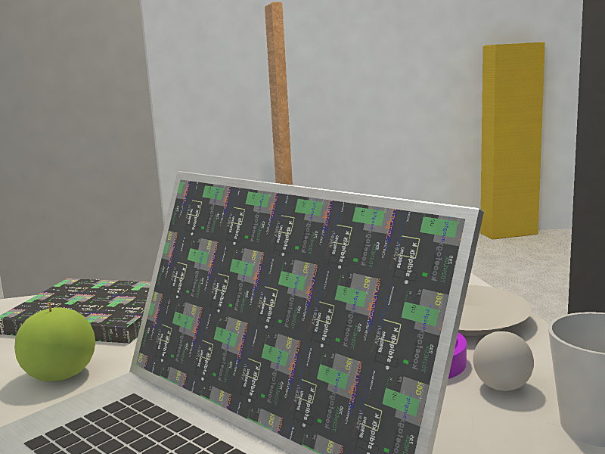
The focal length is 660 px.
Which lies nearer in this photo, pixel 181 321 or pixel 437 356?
pixel 437 356

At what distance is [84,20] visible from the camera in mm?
2273

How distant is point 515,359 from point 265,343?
9.24 inches

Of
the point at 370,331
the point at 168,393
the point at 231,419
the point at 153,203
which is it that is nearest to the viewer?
the point at 370,331

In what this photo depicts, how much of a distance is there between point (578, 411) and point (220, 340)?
1.037ft

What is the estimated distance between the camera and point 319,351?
541 millimetres

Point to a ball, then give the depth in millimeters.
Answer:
(503, 361), 617 millimeters

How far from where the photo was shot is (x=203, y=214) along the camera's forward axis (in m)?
0.671

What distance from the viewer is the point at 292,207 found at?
1.940 feet

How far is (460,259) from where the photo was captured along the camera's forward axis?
0.475 meters

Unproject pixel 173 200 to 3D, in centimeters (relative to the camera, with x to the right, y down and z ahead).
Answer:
(-13.8, -2.8, 70.8)

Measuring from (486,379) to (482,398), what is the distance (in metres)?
0.019

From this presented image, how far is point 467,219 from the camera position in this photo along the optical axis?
0.477 metres

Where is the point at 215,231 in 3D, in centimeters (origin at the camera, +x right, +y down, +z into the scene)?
(-8.6, 0.4, 65.4)

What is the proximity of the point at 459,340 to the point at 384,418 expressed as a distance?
0.242 m

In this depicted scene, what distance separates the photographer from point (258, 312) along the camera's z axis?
1.950 ft

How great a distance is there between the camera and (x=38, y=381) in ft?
2.349

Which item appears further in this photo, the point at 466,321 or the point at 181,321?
the point at 466,321
